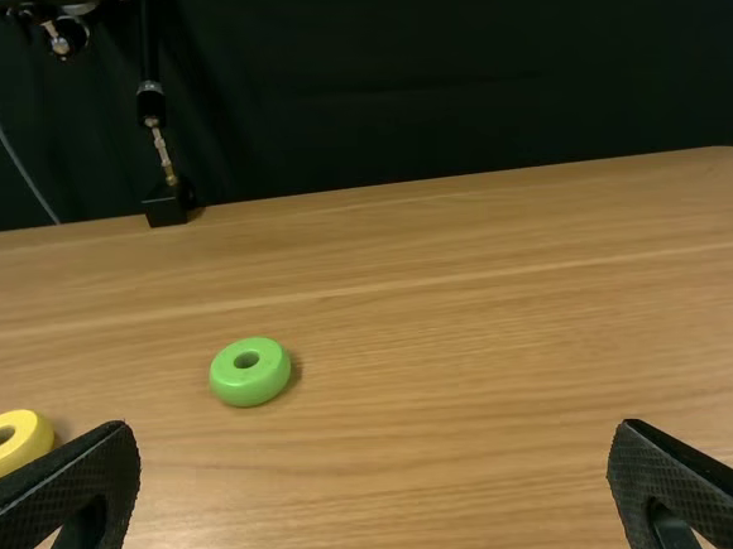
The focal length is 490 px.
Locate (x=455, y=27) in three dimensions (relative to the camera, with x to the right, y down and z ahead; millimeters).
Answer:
(114, -318, 621)

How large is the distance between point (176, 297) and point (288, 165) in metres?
0.336

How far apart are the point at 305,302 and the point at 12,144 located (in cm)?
56.9

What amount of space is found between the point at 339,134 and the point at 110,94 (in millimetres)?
311

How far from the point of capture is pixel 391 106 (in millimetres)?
674

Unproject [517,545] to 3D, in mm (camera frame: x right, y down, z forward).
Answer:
(69, 125, 224)

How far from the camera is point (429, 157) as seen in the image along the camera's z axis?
0.709 m

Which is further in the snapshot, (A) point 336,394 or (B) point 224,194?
(B) point 224,194

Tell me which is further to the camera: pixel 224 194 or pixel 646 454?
pixel 224 194

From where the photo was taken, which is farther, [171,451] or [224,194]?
[224,194]

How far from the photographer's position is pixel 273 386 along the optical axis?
317mm

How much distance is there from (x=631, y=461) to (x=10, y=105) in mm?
828

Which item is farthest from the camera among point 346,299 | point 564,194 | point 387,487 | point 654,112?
point 654,112

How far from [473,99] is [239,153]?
34.0 cm

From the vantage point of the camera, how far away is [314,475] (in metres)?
0.269

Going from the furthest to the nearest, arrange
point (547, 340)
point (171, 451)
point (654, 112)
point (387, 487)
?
point (654, 112) → point (547, 340) → point (171, 451) → point (387, 487)

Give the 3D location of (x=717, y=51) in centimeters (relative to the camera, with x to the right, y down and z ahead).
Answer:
(45.7, -29.2, 62.6)

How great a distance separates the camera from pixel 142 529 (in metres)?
0.253

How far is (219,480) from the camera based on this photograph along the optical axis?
0.273 m

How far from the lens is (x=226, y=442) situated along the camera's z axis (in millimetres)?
296

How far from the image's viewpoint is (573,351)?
0.326m

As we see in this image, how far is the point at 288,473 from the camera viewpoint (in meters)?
0.272

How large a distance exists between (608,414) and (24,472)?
285mm
